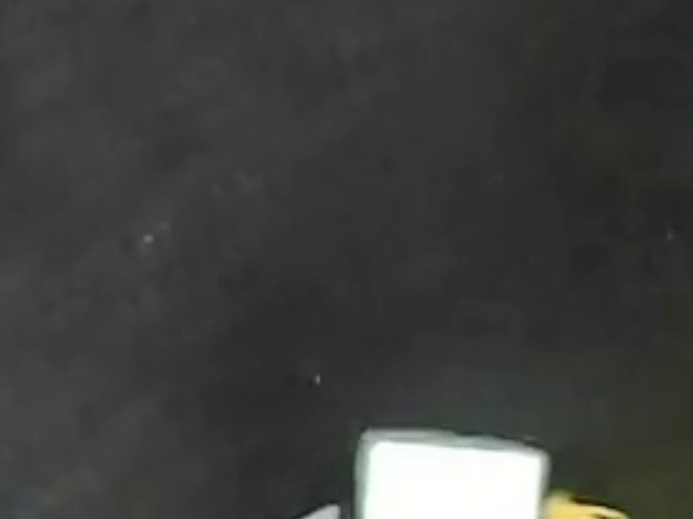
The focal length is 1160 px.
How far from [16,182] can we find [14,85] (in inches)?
0.52

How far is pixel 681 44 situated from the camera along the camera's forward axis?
164mm

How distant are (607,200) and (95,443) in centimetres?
7.9

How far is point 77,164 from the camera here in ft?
0.530

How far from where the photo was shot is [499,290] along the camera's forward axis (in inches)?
6.42

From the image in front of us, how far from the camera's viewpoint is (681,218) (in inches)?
6.44

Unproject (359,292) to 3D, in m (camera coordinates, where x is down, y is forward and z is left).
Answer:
(0.005, 0.163, -0.002)

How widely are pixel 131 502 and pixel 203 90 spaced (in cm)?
5.8

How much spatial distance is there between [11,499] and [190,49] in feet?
0.218

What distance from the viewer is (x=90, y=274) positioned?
0.530 feet

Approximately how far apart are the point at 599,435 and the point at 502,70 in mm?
54

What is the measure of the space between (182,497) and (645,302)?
0.071m

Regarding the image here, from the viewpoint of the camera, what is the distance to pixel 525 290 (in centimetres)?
16.3

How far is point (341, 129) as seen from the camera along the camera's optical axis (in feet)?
0.533

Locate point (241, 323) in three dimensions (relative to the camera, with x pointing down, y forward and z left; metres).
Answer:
(0.009, 0.162, 0.015)

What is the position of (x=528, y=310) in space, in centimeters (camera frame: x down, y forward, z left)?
(0.7, 16.3, -2.6)

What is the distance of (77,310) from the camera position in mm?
161

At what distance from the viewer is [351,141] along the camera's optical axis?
16.3 cm
